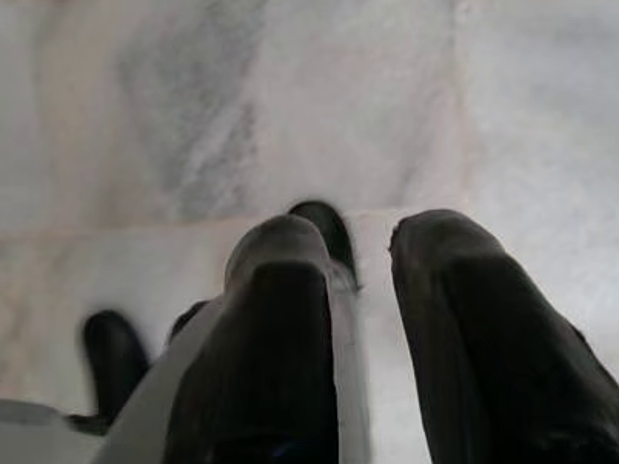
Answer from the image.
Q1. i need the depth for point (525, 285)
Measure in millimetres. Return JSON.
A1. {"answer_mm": 74}

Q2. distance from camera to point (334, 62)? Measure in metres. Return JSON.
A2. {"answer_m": 0.628}

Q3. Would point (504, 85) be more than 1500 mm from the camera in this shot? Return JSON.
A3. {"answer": false}

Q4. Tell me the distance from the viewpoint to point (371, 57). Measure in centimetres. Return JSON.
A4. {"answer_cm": 62.6}

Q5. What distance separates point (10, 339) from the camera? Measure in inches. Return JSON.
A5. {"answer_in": 26.9}

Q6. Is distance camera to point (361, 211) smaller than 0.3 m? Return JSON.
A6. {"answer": false}

